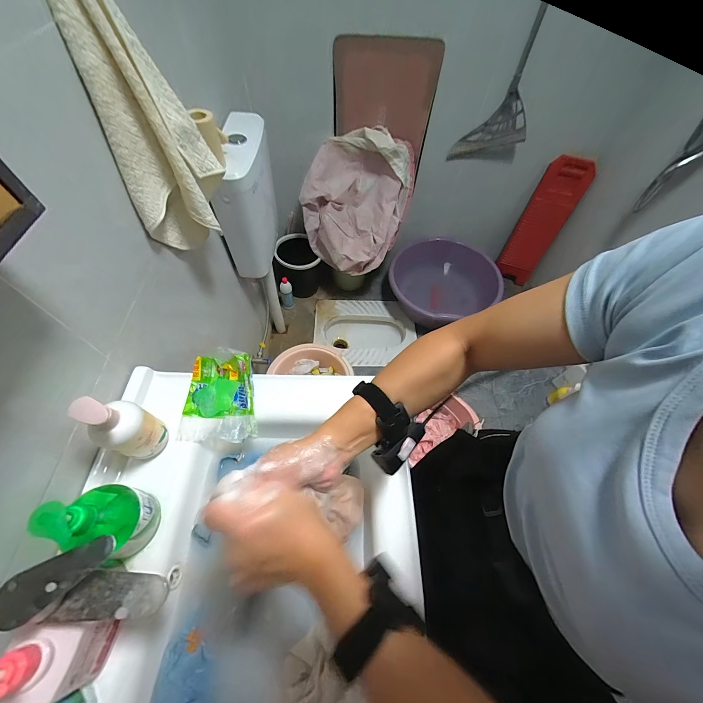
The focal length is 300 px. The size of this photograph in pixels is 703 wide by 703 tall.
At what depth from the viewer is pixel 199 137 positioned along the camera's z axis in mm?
572

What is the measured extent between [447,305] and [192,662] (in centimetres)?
179.8

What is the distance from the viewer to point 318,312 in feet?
5.53

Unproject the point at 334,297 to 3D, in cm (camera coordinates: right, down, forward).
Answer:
(-10.3, -32.0, 175.9)

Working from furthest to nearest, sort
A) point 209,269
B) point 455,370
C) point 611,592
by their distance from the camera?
point 209,269 > point 455,370 > point 611,592

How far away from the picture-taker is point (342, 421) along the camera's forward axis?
12.29 inches

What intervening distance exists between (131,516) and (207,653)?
0.20 meters

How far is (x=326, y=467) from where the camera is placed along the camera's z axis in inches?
11.71

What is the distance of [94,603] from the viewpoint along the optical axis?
0.966ft

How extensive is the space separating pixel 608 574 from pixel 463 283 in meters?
1.77

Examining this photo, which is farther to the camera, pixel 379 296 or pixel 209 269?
pixel 379 296

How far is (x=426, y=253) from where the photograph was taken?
1683 mm

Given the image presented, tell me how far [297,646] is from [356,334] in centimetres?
142.0

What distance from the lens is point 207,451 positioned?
0.51 metres

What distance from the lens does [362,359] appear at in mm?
1527

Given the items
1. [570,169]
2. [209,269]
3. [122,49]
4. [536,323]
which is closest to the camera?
[536,323]

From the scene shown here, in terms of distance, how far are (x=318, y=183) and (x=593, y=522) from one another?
4.733 ft

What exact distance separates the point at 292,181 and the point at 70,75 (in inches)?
39.11

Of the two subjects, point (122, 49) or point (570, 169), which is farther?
point (570, 169)

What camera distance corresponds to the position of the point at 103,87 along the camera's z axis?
1.417 ft

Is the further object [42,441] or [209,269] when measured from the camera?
[209,269]

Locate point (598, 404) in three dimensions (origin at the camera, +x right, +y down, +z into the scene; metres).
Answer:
(0.172, 0.037, 0.209)

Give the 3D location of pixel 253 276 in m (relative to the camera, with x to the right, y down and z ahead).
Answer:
(-0.345, -0.264, 1.052)
